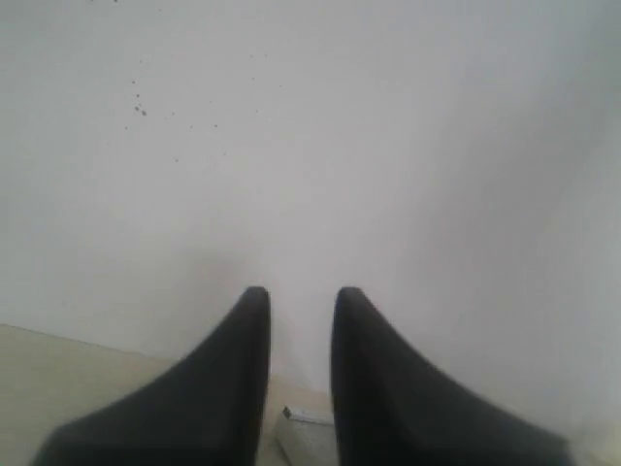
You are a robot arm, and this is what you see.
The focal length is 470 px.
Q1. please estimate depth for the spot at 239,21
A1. Close to 62 cm.

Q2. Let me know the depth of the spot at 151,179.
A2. 63 cm, roughly.

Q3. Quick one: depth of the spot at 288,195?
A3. The spot at 288,195 sits about 72 cm away.

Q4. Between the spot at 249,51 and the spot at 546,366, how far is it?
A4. I get 98 cm.

